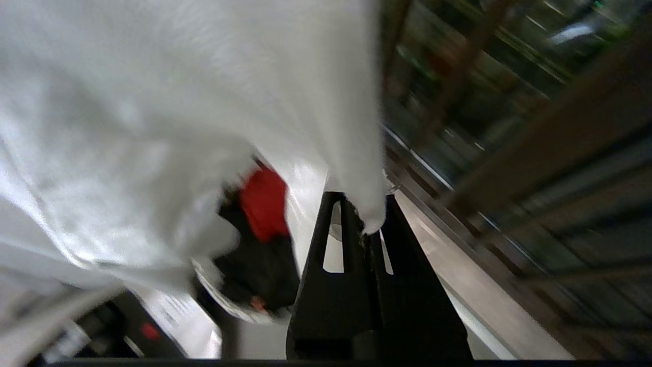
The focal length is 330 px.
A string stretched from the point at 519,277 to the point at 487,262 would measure 6.8 centimetres.
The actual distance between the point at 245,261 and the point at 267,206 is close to 13.5 centimetres.
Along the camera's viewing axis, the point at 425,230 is 80.8 centimetres out.
